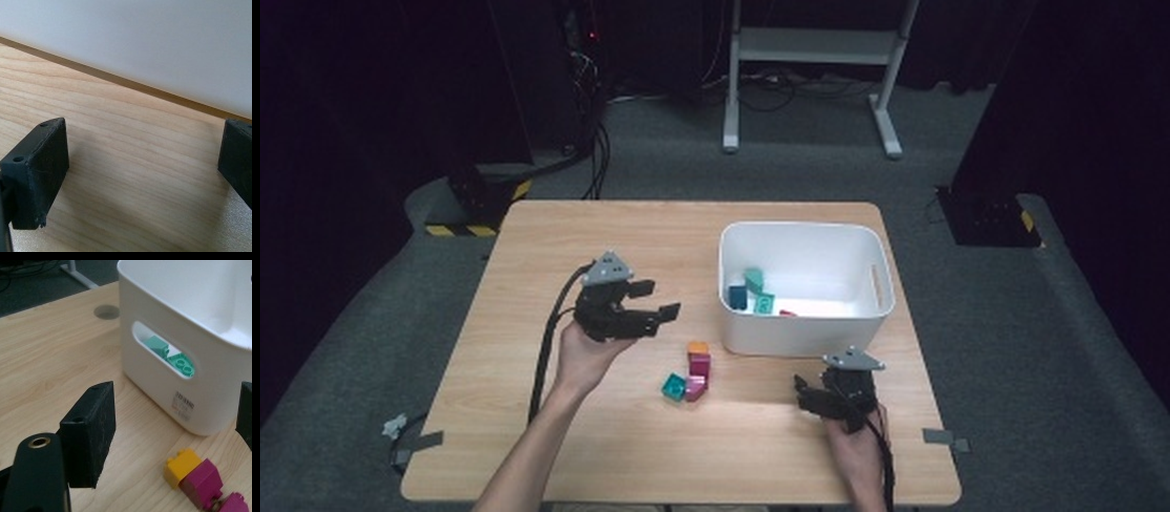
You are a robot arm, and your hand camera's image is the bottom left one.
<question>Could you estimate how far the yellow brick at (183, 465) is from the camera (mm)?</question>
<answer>221 mm.</answer>
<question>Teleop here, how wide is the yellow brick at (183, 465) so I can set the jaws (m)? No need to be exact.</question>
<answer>0.02 m.</answer>
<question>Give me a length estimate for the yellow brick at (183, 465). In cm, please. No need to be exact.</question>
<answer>4 cm.</answer>
